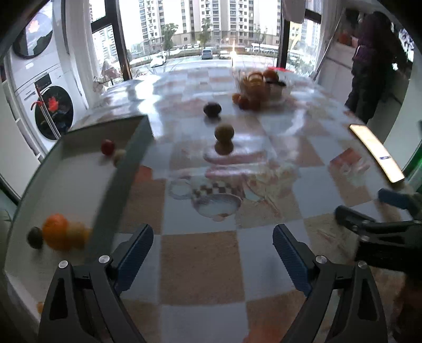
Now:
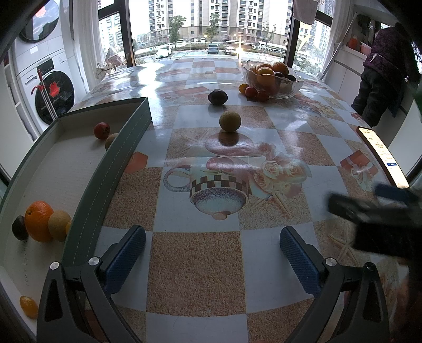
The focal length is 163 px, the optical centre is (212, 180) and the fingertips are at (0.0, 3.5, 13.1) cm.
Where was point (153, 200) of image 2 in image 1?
[160, 207]
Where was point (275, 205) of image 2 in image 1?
[267, 206]
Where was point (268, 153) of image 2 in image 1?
[260, 159]
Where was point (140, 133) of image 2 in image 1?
[143, 149]
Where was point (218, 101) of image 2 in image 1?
[212, 113]
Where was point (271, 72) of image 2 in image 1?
[261, 81]
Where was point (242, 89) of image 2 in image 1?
[235, 99]
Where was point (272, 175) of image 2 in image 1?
[264, 179]
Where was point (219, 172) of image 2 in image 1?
[217, 180]
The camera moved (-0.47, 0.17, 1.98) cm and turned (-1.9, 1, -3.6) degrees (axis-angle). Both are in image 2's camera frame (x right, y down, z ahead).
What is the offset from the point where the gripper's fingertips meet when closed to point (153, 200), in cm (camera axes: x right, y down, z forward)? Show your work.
Same point in image 1: (160, 207)
Lens distortion: small
With the camera's turn undone = (160, 207) rotated by (1.9, -1, 3.6) degrees = (156, 198)
Disparity in x = 156 − 153 = 3 px, too small to triangulate
Estimated depth ≈ 13.0 cm
Right of the camera ≈ -4.9 cm
Down from the camera ≈ 1.7 cm
Offset = (right, down, depth) − fingertips = (-4.9, 1.7, 13.0) − (0.0, 3.5, 13.1) = (-4.9, -1.8, -0.1) cm
If I closed now, would that point be between the fingertips? maybe
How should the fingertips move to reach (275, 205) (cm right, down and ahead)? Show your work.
Same point in image 1: (267, 206)
Lens distortion: small
With the camera's turn undone = (267, 206) rotated by (1.9, -1, 3.6) degrees = (262, 204)
Disparity in x = 262 − 275 = -13 px
Pixels from centre = 262 − 212 = 50 px
Depth = (focal length × move right − pixels from centre × move ahead) / disparity = (163 × (-0.47) − 50 × 1.98) / (-13) = (-76.61 − 99) / (-13) = -175.61 / (-13) = 13.5 cm
Right of the camera ≈ 5.6 cm
Down from the camera ≈ 2.2 cm
Offset = (right, down, depth) − fingertips = (5.6, 2.2, 13.5) − (0.0, 3.5, 13.1) = (5.6, -1.3, 0.4) cm
If I closed now, would that point be between the fingertips? no
